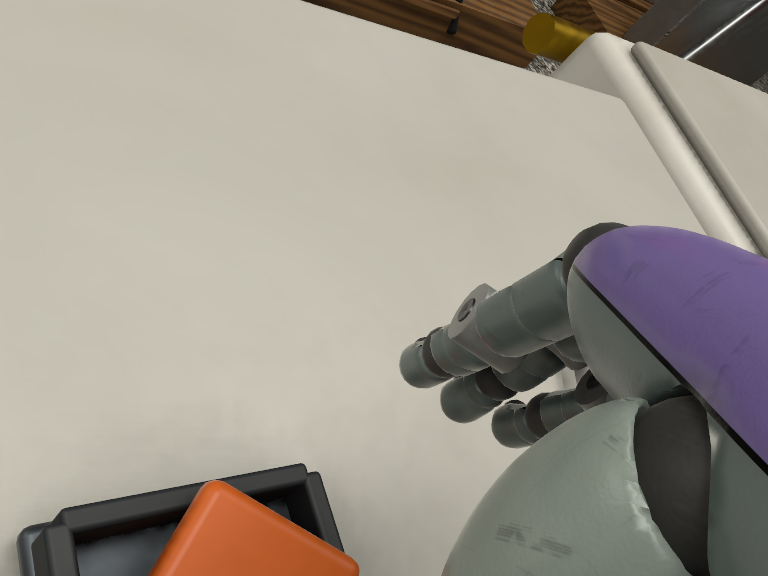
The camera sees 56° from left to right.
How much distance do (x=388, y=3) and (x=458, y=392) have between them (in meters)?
2.12

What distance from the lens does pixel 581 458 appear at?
0.08 meters

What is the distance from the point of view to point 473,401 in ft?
0.66

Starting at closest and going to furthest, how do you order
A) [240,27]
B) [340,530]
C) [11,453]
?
1. [11,453]
2. [340,530]
3. [240,27]

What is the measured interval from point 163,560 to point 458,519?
0.15 metres

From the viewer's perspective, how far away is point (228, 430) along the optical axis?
0.28 m

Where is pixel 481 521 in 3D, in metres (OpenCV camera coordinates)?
(0.012, 0.029, 0.089)

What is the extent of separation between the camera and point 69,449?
0.25 metres

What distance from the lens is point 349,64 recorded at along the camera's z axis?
480mm

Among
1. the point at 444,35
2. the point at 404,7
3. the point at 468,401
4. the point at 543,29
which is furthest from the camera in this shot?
the point at 444,35

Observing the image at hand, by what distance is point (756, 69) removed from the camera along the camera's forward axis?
335.0 centimetres

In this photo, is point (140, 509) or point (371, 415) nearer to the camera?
point (140, 509)

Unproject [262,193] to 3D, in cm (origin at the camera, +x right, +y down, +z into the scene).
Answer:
(-6.2, -4.8, 36.7)

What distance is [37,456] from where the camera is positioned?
0.24 metres

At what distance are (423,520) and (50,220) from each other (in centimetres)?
20.1

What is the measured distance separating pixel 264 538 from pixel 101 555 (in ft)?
0.17

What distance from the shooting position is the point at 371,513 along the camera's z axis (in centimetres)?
30.1

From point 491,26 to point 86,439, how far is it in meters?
2.36

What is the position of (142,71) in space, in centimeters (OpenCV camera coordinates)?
(-12.3, -11.0, 36.4)

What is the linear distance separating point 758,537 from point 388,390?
283mm

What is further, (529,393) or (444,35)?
(444,35)

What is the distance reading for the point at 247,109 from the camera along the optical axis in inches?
15.56
